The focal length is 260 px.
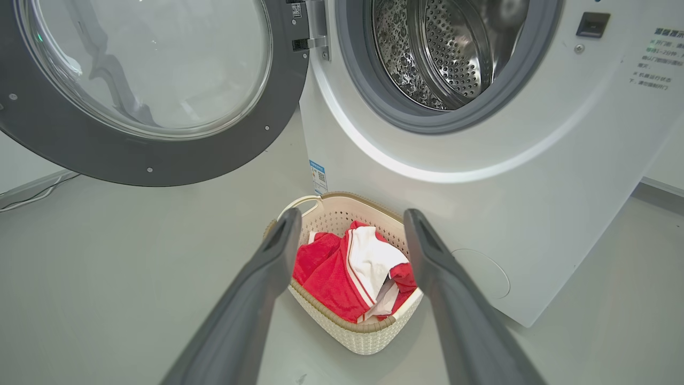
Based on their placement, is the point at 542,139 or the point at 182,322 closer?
the point at 542,139

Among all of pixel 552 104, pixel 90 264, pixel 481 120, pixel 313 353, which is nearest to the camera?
pixel 552 104

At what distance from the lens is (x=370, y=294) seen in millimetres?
439

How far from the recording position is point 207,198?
2.707 ft

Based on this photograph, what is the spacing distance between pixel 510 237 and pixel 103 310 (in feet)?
2.52

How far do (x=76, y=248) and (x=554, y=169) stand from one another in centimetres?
102.7

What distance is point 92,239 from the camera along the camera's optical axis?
2.273 feet

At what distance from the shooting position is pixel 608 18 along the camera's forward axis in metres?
0.22

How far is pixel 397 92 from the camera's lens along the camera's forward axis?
1.436ft

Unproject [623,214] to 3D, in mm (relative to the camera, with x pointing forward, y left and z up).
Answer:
(654, -735, 0)

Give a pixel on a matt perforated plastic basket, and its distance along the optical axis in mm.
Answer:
(368, 339), 370 mm

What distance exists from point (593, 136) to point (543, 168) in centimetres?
5.9

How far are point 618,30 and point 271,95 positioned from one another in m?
0.45

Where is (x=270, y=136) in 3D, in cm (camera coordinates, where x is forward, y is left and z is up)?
(50.3, 13.5, 14.8)

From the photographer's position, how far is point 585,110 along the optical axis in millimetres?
258

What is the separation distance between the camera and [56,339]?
0.47 m

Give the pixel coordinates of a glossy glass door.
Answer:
[176,70]

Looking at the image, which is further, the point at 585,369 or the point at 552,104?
the point at 585,369

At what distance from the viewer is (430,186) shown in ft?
1.44
